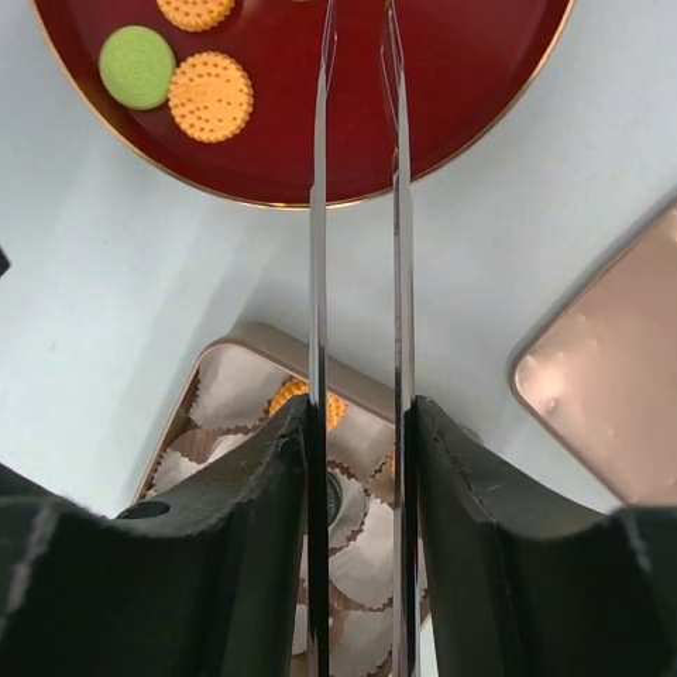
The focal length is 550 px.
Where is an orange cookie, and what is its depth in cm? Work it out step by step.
Location: (210, 90)
Opposite edges: (210, 52), (210, 141)
Span in pixels = 141 - 52 = 89 px
Real span ≈ 4.8 cm
Distance = focal length · real span / span in pixels = 550 · 4.8 / 89 = 29.7 cm
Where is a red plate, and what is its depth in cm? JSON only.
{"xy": [474, 55], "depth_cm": 30.5}
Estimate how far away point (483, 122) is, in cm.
29.6
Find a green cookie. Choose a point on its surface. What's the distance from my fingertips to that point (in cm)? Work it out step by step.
Where the fingertips would meet: at (361, 404), depth ≈ 14.9 cm
Green cookie: at (138, 64), depth ≈ 31.1 cm
Ahead = object depth - fingertip depth = 31.1 - 14.9 = 16.2 cm
Right of the fingertips ≈ -12.8 cm
Down from the fingertips ≈ -17.5 cm
Total distance = √(ahead² + right² + down²) = √(16.2² + (-12.8)² + (-17.5)²) = 27.1 cm
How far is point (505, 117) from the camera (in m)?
0.314
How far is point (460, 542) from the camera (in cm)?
7.6
